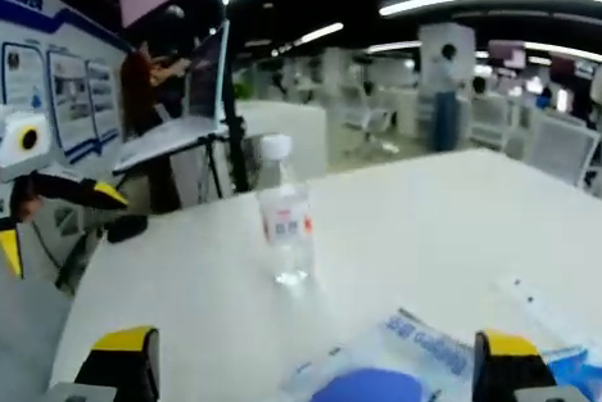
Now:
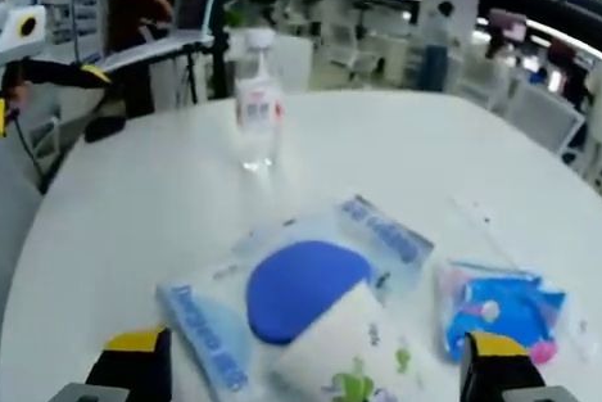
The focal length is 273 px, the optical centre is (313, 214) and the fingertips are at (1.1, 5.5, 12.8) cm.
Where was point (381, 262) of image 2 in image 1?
[432, 379]
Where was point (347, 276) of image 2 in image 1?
out of view
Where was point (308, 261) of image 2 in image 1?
[360, 392]
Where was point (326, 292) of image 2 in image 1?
out of view
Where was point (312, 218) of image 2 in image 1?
[357, 342]
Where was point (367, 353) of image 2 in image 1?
out of view
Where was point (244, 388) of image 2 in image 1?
out of view
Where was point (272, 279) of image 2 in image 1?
out of view
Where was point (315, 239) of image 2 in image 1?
[363, 366]
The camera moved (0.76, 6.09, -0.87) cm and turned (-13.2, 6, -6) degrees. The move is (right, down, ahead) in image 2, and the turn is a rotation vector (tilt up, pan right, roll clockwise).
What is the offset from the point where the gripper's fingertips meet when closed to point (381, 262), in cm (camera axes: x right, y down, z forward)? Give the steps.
In image 1: (432, 379)
Lens distortion: too large to triangulate
Depth by eye ≈ 23.1 cm
Right of the camera ≈ 6.0 cm
Down from the camera ≈ 4.2 cm
From the fingertips = (right, down, depth) - fingertips = (6.0, 4.2, 23.1) - (1.1, 5.5, 12.8) = (4.9, -1.3, 10.3) cm
Between the fingers? no
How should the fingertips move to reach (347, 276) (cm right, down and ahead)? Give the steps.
In image 1: out of view, so can't triangulate
Depth by eye ≈ 21.6 cm
Right of the camera ≈ 2.7 cm
Down from the camera ≈ 5.1 cm
From the fingertips = (right, down, depth) - fingertips = (2.7, 5.1, 21.6) - (1.1, 5.5, 12.8) = (1.6, -0.4, 8.8) cm
Between the fingers? no
